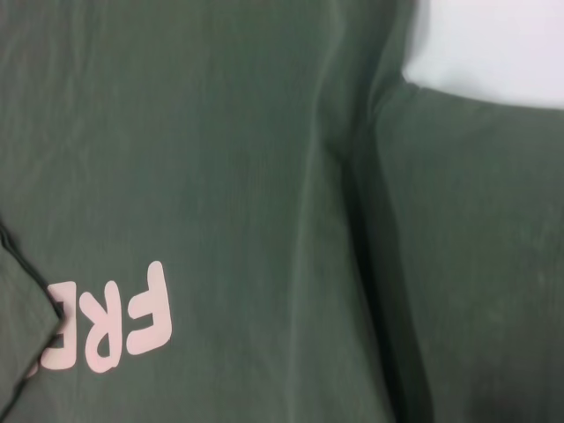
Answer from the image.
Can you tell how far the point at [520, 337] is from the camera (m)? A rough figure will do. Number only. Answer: 0.19
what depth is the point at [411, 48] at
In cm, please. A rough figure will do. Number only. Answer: 23
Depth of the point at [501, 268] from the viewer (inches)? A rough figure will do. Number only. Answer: 8
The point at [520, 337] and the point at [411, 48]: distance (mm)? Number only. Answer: 126
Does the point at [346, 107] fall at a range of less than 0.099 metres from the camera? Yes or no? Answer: No
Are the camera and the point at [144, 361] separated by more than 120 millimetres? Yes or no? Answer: Yes
